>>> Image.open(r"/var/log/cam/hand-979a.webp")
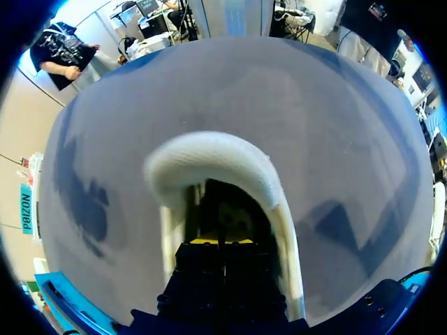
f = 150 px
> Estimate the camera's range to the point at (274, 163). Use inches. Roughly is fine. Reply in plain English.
6 in or so.
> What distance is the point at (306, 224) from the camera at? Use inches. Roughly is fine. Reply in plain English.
Its depth is about 5 in.
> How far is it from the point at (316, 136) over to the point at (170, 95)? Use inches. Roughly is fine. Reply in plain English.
Around 9 in.
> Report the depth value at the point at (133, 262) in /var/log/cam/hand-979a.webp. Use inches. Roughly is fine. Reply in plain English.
Looks like 6 in.
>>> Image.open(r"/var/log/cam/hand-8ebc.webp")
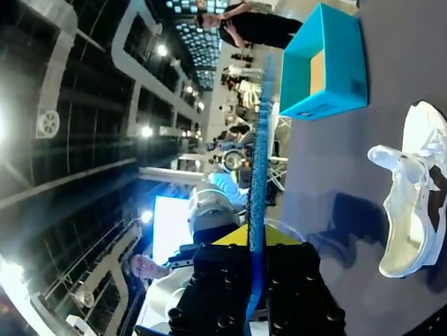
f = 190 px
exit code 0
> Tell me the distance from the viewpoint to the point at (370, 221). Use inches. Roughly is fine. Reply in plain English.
That's 13 in.
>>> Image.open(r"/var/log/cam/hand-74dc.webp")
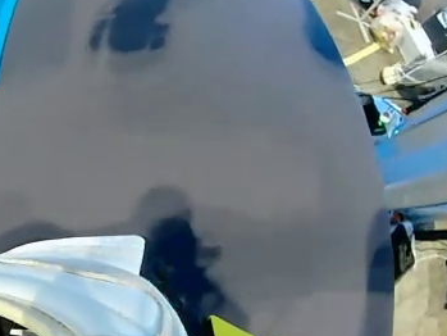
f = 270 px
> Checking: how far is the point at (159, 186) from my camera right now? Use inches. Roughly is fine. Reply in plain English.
I'd estimate 14 in.
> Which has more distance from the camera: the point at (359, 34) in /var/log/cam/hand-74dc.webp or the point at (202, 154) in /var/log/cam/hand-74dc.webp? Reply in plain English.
The point at (359, 34) in /var/log/cam/hand-74dc.webp is deeper.
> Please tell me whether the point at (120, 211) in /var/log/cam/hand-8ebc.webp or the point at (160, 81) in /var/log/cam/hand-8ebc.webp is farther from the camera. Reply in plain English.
I'd go with the point at (160, 81) in /var/log/cam/hand-8ebc.webp.
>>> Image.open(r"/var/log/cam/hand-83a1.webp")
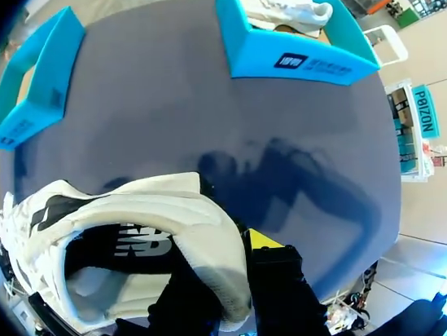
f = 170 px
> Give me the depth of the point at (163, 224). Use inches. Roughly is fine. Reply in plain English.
3 in or so.
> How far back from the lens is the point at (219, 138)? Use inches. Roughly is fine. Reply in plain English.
About 12 in.
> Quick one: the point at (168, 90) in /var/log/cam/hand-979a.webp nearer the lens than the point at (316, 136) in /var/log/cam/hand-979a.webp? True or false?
false
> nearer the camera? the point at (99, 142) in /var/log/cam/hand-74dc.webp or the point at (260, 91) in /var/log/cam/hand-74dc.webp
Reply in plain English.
The point at (99, 142) in /var/log/cam/hand-74dc.webp, I think.
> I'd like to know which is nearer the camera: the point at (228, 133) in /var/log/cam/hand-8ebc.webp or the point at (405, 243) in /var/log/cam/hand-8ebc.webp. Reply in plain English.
The point at (405, 243) in /var/log/cam/hand-8ebc.webp, by the look of it.
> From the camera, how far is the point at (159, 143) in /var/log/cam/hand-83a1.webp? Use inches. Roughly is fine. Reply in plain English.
Around 12 in.
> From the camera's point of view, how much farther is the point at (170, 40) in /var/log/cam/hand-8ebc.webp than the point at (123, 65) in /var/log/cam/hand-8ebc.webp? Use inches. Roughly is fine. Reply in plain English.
Close to 58 in.
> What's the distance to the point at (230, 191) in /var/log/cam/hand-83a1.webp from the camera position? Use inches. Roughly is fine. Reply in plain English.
Maybe 12 in.
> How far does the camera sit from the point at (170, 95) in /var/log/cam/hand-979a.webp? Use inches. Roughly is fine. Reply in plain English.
The camera is 8 in from the point at (170, 95) in /var/log/cam/hand-979a.webp.
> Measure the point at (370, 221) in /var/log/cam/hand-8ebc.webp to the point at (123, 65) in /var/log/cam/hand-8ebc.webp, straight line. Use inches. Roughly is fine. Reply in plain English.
Best guess: 242 in.
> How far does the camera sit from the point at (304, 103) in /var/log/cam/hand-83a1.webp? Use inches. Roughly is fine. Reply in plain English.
Around 13 in.
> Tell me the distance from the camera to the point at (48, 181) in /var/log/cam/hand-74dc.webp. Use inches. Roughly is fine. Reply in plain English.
Close to 12 in.
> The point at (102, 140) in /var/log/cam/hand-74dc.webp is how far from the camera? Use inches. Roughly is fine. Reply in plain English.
Roughly 14 in from the viewpoint.
